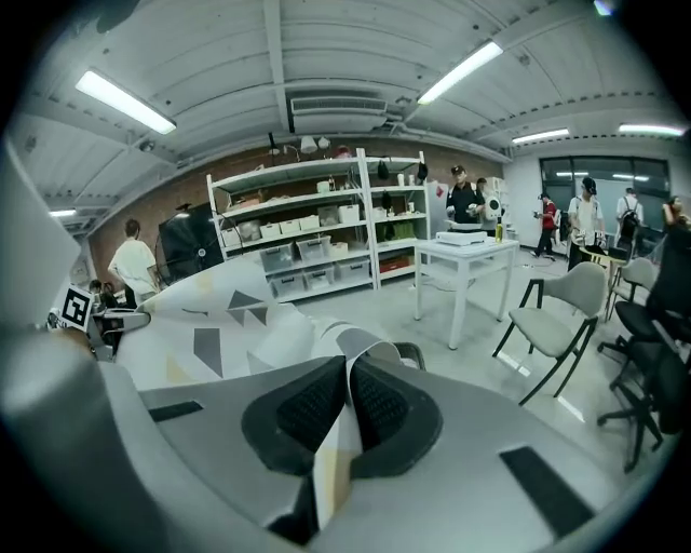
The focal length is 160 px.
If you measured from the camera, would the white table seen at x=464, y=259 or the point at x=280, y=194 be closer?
It's the white table seen at x=464, y=259.

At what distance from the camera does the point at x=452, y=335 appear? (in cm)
Its depth is about 109.3 cm.

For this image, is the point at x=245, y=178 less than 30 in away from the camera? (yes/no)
No

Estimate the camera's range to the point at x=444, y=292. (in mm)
1999 mm from the camera.

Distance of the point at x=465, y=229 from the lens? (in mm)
1208 mm.

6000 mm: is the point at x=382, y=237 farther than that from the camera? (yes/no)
No

